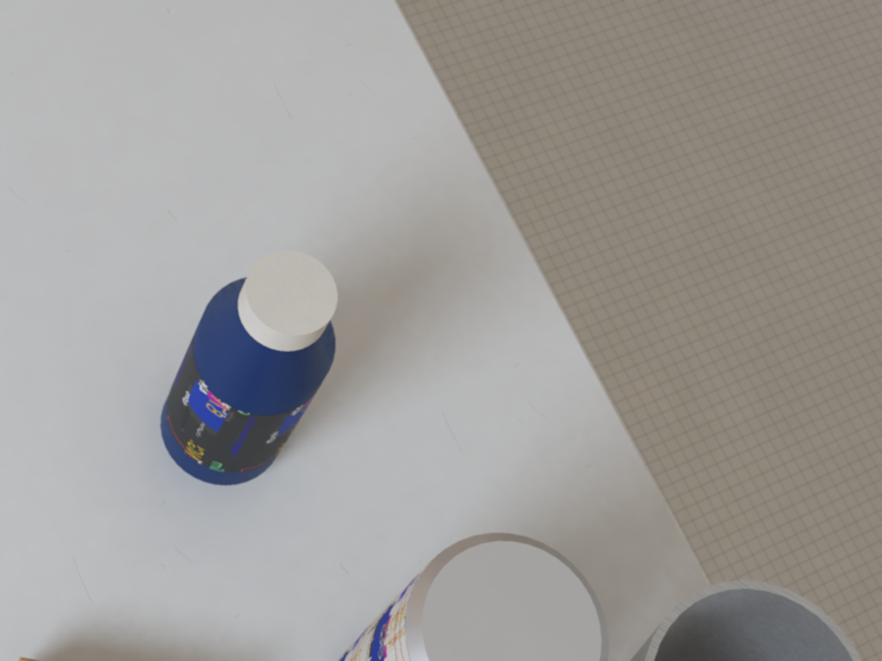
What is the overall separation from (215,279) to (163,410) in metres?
0.062

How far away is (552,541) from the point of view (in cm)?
74.4

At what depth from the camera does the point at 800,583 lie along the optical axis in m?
1.674

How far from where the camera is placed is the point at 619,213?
1.775 meters

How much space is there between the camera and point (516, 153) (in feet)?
5.803

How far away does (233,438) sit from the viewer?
0.672m

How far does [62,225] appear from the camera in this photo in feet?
2.423

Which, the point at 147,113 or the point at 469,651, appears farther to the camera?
the point at 147,113

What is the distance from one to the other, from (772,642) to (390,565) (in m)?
0.144

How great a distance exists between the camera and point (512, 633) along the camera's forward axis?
0.592 metres

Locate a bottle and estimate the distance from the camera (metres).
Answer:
[251, 369], 0.632 metres

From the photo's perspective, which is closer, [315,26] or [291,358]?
[291,358]

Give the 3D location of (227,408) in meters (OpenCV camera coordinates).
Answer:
(-0.072, 0.026, 0.652)

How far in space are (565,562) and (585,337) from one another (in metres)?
1.108

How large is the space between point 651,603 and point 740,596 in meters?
0.095

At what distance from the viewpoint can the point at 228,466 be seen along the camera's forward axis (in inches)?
27.43

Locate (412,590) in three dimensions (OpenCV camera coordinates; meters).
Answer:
(-0.009, 0.080, 0.593)

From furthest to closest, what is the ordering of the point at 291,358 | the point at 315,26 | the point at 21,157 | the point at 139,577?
the point at 315,26 → the point at 21,157 → the point at 139,577 → the point at 291,358
